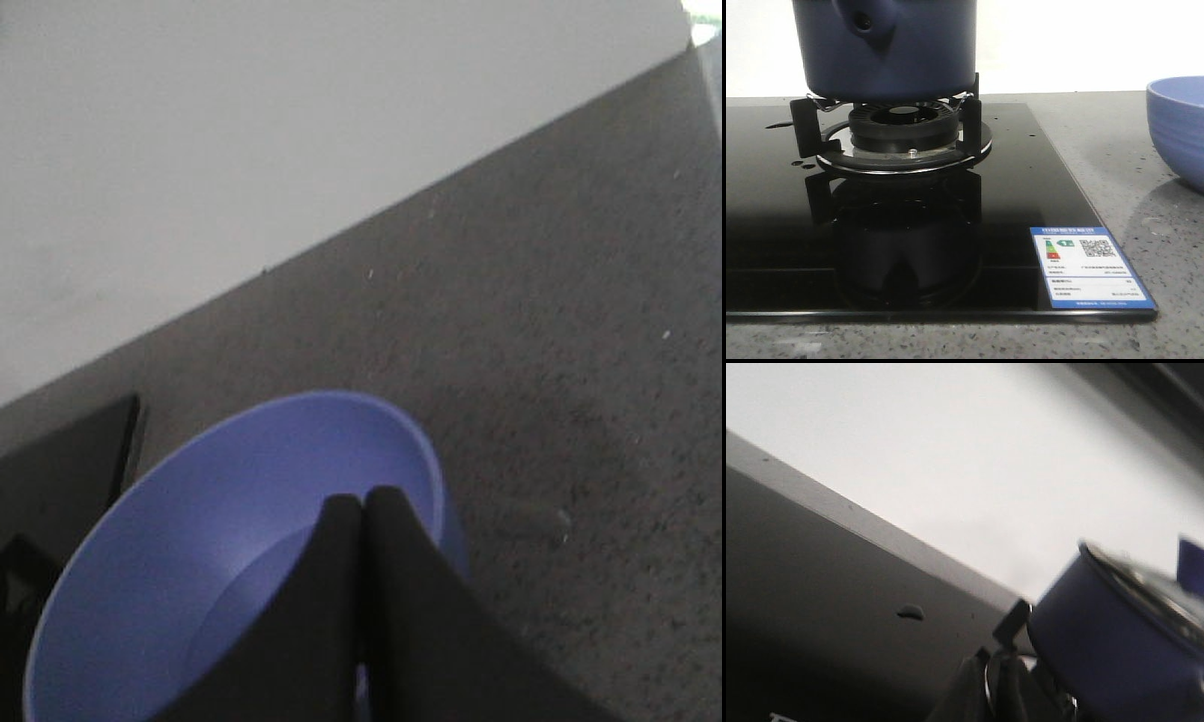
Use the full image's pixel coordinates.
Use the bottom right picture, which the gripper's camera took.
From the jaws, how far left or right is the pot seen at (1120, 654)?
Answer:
3.5 in right
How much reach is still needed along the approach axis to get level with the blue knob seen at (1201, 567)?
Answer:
8.3 in
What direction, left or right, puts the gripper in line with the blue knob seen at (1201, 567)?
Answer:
right
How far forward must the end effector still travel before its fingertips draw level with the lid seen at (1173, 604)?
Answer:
6.3 in
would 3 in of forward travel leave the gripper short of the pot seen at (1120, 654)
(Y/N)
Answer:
Y
